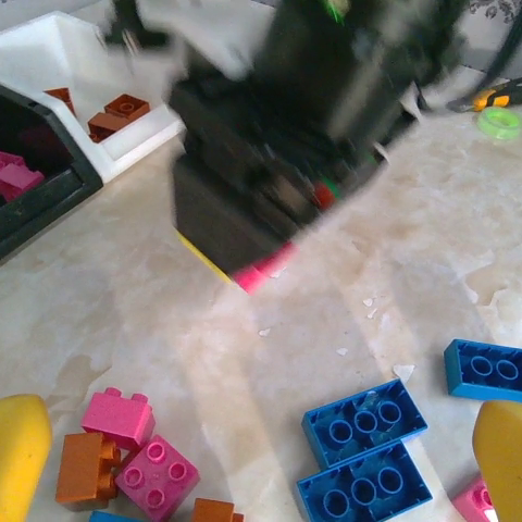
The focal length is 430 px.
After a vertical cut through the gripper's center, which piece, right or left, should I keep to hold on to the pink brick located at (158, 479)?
Left
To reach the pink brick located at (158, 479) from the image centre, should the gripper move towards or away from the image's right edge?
Away from
